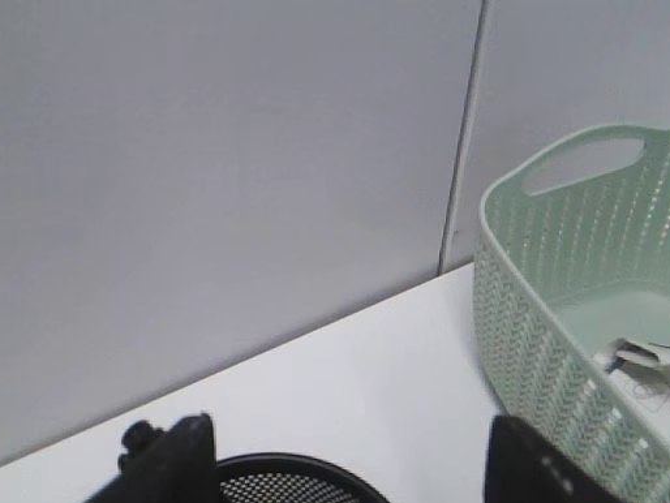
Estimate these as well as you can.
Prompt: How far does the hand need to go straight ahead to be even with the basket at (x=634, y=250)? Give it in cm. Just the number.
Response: 22.0

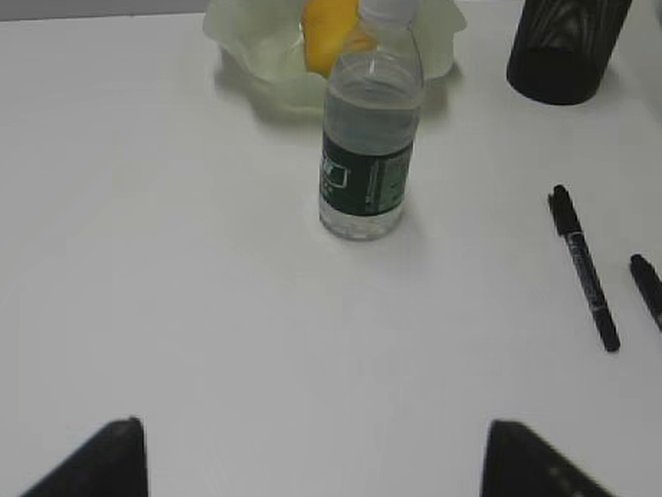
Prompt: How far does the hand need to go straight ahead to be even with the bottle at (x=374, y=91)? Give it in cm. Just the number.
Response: 31.6

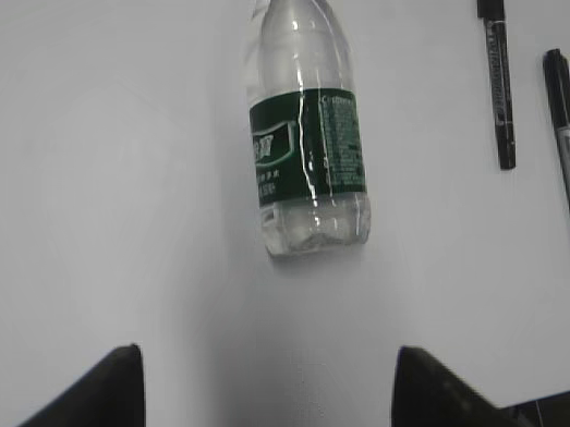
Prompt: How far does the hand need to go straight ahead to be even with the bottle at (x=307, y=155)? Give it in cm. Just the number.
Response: 16.5

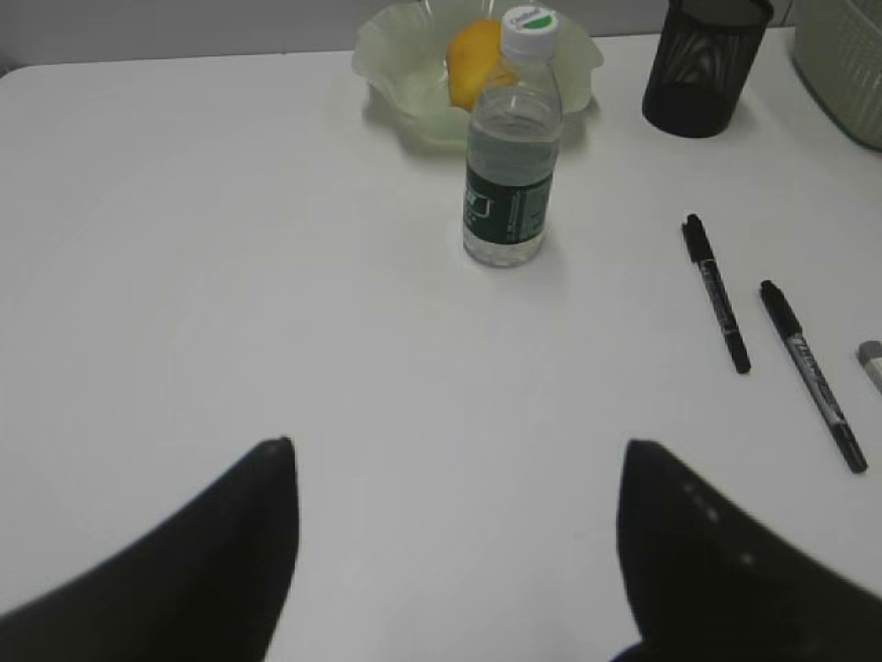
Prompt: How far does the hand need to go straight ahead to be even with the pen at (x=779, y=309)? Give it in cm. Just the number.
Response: 33.2

